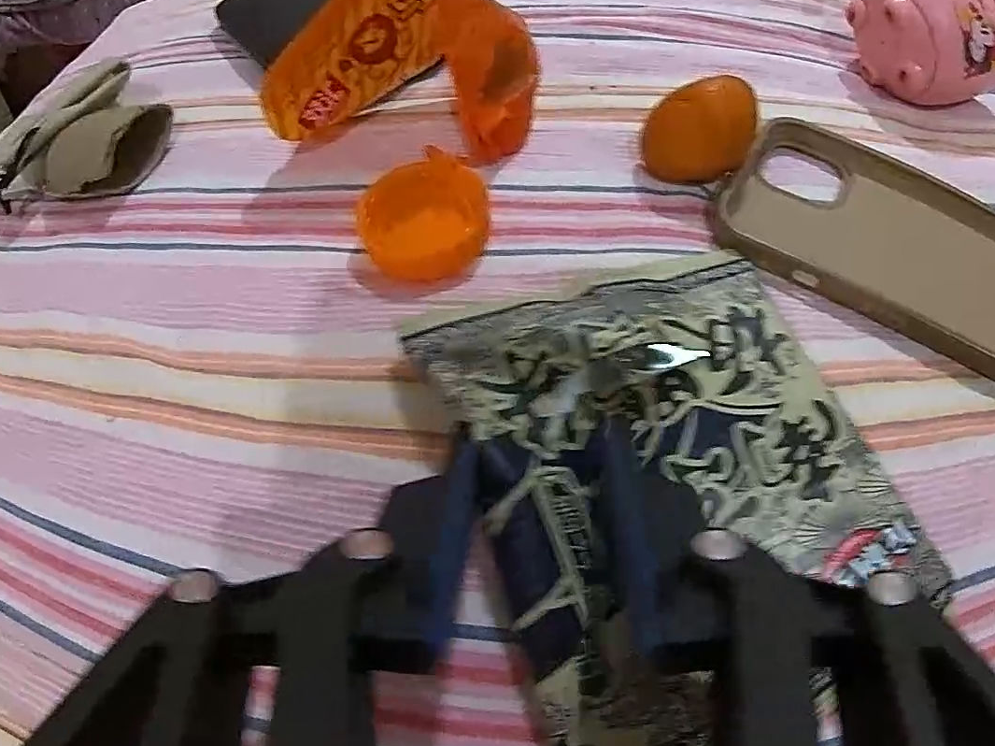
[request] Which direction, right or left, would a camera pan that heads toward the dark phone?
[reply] left
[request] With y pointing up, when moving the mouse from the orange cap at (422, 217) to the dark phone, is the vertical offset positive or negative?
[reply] positive
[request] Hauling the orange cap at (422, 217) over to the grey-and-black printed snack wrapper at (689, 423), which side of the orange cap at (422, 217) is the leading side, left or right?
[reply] right
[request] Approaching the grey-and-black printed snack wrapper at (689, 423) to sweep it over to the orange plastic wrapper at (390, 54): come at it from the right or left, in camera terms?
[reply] right
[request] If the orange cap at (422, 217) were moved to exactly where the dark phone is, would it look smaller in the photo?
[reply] yes
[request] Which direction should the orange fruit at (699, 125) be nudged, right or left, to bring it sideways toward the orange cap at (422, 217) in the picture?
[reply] left
